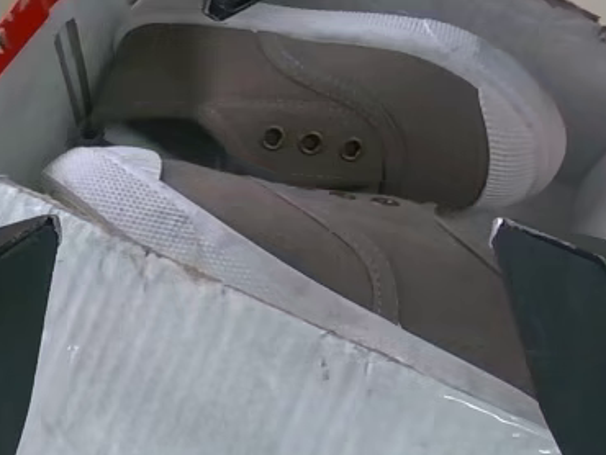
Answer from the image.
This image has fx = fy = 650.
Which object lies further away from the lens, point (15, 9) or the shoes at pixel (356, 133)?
The shoes at pixel (356, 133)
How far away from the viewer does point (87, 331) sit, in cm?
Roughly 13.2cm
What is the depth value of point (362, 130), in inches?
Roughly 7.9in
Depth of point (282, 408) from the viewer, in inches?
Roughly 5.2in
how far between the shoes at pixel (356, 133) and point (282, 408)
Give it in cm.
Roughly 9.6cm
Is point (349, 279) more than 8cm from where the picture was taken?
Yes
